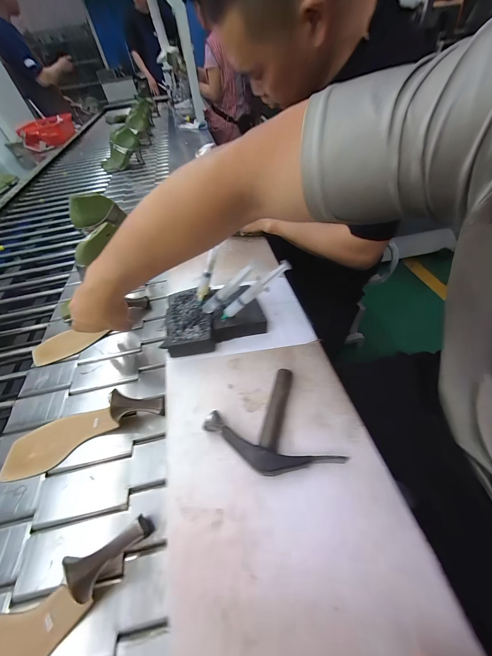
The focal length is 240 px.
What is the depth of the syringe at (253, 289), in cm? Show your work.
Endpoints: (222, 318), (288, 263)
Real span ≈ 12.8 cm
Apparent span = √((288 - 222)² + (318 - 263)²) = 86 px
Depth = focal length · real span / apparent span = 240 · 12.8 / 86 = 35.7 cm
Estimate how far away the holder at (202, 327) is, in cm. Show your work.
Endpoints: (161, 344), (267, 327)
Real span ≈ 18.7 cm
Apparent span = √((267 - 161)² + (344 - 327)²) = 107 px
Depth = focal length · real span / apparent span = 240 · 18.7 / 107 = 41.9 cm
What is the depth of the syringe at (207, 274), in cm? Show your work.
Endpoints: (214, 247), (200, 302)
Real span ≈ 10.2 cm
Apparent span = √((214 - 200)² + (302 - 247)²) = 57 px
Depth = focal length · real span / apparent span = 240 · 10.2 / 57 = 42.9 cm
